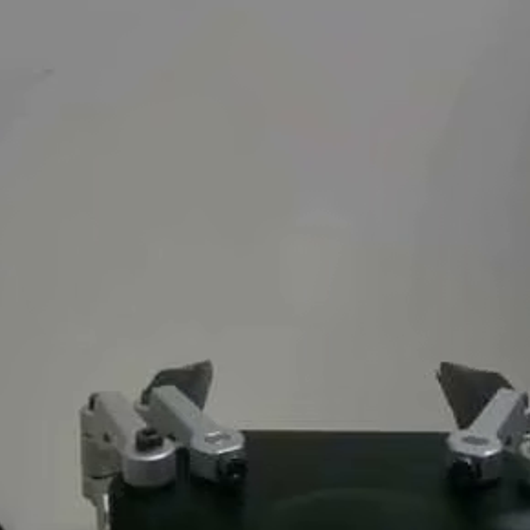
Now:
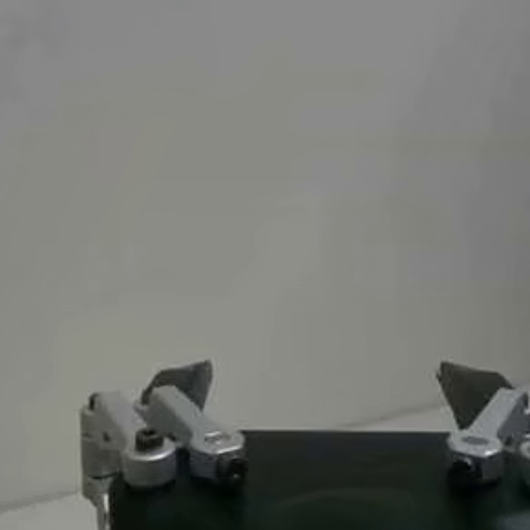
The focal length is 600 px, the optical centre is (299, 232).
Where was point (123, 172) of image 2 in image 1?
[154, 199]
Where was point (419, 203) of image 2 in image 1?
[458, 225]
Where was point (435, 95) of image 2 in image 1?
[472, 113]
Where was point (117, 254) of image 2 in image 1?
[149, 283]
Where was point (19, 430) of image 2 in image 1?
[51, 464]
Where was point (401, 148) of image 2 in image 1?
[438, 169]
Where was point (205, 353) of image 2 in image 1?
[240, 383]
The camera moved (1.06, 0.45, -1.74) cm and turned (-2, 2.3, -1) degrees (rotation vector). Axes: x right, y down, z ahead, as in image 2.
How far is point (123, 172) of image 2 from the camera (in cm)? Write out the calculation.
Same point in image 1: (154, 199)
Lens distortion: small
Corrected for the turn = (154, 199) rotated by (2, -2.3, 1) degrees = (129, 175)
Parallax in x = 129 − 123 = 6 px, too small to triangulate
Estimated depth ≈ 60.9 cm
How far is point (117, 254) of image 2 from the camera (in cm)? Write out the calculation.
Same point in image 1: (149, 283)
Lens distortion: small
Corrected for the turn = (149, 283) rotated by (2, -2.3, 1) degrees = (123, 260)
Parallax in x = 123 − 117 = 6 px, too small to triangulate
Estimated depth ≈ 61.4 cm
